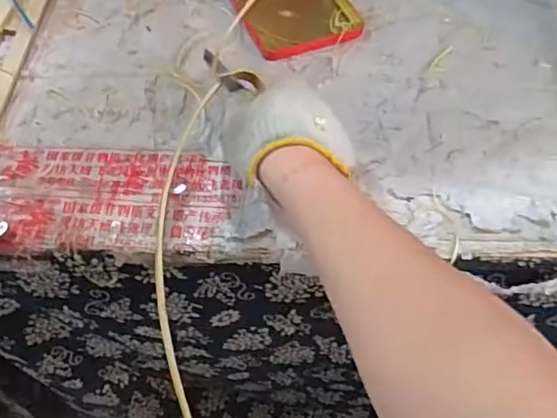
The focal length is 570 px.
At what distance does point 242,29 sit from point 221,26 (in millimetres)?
30

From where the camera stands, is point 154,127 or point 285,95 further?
point 154,127

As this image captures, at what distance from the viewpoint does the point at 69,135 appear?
1.629 feet

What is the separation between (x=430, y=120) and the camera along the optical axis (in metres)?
0.518

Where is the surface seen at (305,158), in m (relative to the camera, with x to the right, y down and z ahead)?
(0.016, -0.031, 0.358)

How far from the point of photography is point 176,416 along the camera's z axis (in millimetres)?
789

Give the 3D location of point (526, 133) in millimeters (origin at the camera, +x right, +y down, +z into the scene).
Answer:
(211, -65, 513)

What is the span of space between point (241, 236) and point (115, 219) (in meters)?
0.103

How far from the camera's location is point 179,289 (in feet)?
1.558

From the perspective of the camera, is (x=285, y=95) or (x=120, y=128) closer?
(x=285, y=95)

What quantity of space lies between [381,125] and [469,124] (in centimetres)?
7.5

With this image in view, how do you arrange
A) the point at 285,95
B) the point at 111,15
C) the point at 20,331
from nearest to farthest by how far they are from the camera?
1. the point at 285,95
2. the point at 20,331
3. the point at 111,15

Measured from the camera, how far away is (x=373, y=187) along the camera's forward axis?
0.470 m

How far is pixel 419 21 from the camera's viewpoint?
0.610m

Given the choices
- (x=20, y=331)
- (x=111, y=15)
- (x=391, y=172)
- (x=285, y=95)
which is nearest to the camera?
(x=285, y=95)

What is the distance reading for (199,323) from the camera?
1.728 ft

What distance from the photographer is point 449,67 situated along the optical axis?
22.19 inches

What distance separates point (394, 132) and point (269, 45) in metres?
0.163

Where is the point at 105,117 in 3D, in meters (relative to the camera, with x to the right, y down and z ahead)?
(-0.159, -0.083, 0.513)

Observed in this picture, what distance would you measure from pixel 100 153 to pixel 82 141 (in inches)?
0.96

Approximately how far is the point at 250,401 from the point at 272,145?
0.581m

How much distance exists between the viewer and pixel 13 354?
0.578m

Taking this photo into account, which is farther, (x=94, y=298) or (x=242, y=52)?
(x=242, y=52)
